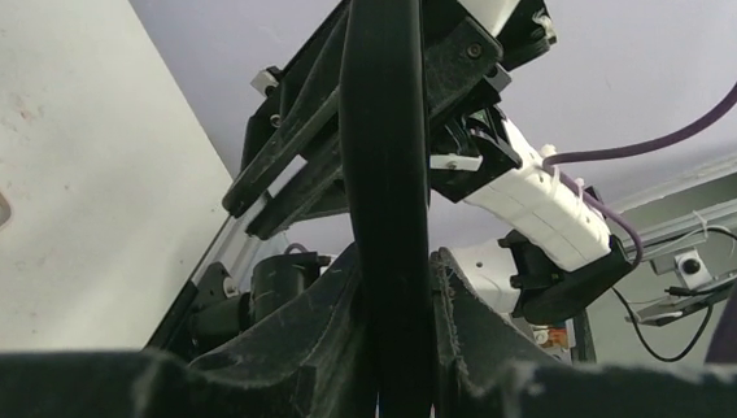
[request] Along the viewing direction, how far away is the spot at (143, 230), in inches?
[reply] Approx. 22.7 inches
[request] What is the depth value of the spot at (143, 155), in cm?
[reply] Approx. 61.8 centimetres
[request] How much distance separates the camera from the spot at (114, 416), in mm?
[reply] Approx. 34 millimetres
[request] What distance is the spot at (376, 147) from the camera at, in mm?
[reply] Approx. 84 millimetres
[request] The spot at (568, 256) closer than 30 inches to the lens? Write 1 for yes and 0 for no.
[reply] 1
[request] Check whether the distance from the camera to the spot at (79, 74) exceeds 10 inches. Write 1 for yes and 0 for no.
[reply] 1
